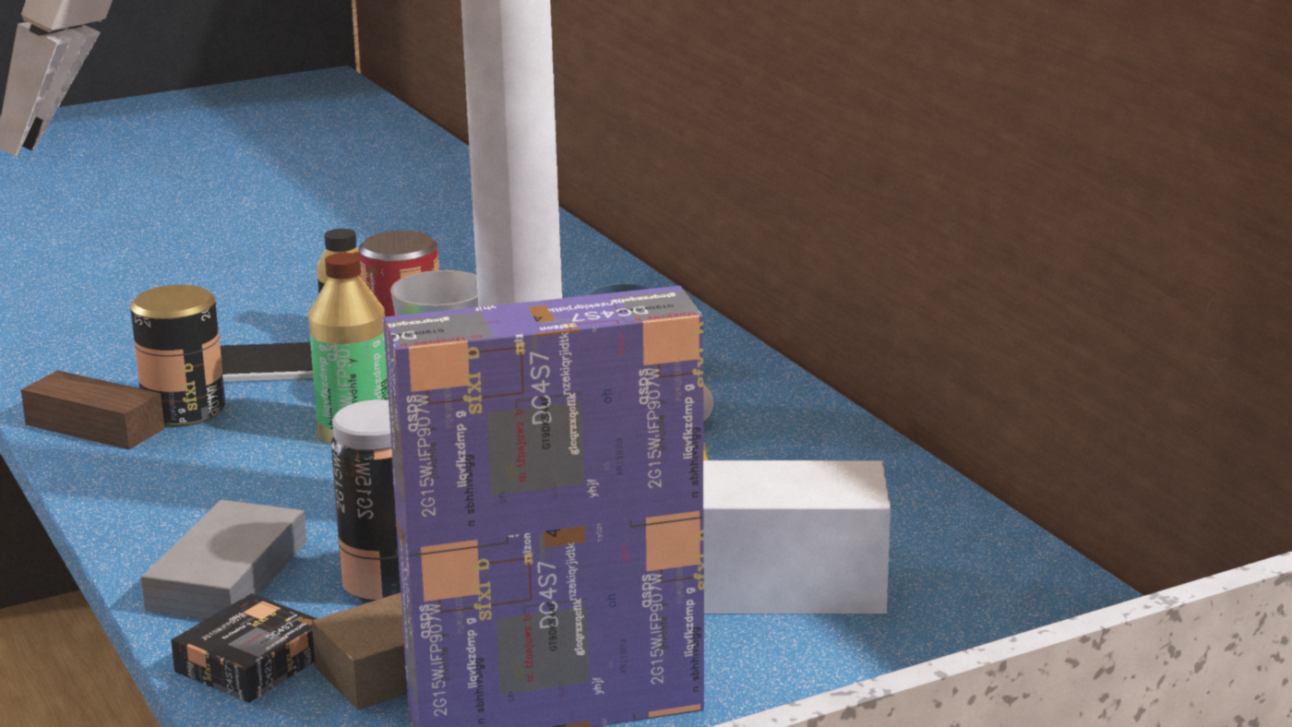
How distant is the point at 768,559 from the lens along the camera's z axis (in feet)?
5.274

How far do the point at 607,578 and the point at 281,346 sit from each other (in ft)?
2.421

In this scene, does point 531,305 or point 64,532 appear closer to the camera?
point 531,305

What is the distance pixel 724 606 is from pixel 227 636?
14.31 inches

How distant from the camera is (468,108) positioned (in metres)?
1.621

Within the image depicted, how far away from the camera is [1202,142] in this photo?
4.996ft

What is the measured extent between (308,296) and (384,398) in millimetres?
360

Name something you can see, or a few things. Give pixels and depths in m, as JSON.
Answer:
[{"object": "box", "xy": [550, 509], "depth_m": 1.415}, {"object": "can", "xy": [179, 351], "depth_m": 1.913}]

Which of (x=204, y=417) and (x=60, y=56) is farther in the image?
(x=204, y=417)

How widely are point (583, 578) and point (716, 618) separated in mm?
208

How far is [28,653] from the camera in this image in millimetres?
2961

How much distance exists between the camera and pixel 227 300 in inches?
87.56

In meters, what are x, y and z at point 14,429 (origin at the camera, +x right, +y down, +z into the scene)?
(-0.562, 0.059, 1.944)

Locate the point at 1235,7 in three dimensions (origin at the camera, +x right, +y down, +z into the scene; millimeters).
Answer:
(396, -239, 1468)

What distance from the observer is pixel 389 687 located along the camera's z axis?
152.0 cm

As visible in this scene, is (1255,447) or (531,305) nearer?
(531,305)

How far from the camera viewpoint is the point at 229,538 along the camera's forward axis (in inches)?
66.29

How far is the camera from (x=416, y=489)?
138.5cm
